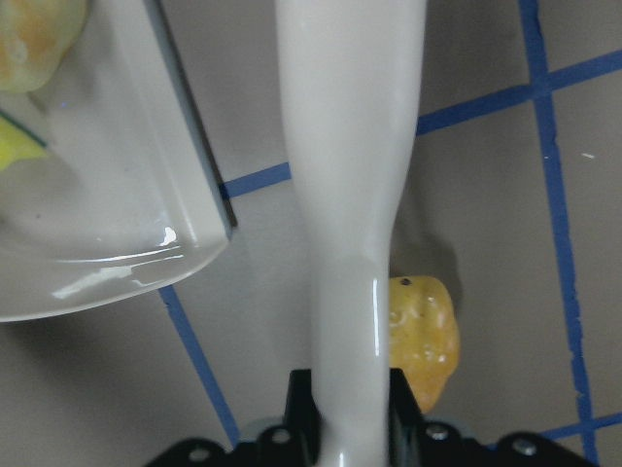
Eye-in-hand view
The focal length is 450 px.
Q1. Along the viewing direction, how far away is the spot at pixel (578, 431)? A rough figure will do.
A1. As far as I can tell, the spot at pixel (578, 431) is 32 centimeters from the camera.

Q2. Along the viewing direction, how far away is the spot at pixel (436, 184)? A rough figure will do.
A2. As far as I can tell, the spot at pixel (436, 184) is 26 centimeters from the camera.

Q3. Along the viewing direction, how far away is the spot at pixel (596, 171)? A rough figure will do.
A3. As far as I can tell, the spot at pixel (596, 171) is 25 centimeters from the camera.

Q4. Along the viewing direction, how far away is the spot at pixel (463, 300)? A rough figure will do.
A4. As far as I can tell, the spot at pixel (463, 300) is 28 centimeters from the camera.

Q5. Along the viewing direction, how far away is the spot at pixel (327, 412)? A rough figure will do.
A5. As far as I can tell, the spot at pixel (327, 412) is 13 centimeters from the camera.

